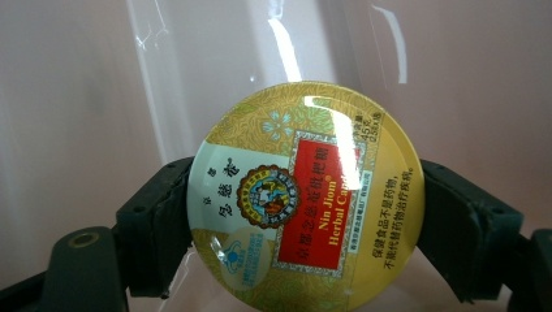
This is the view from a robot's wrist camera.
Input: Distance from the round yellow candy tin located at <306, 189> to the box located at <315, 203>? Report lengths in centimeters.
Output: roughly 0.5 cm
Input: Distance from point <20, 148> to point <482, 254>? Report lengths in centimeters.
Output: roughly 23.9 cm
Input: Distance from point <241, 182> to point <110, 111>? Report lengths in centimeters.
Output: roughly 14.6 cm
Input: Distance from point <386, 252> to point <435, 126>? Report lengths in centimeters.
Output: roughly 15.6 cm
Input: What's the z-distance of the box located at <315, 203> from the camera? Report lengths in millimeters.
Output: Somewhere near 80 mm.
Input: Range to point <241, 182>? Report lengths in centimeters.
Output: 8.0 cm.
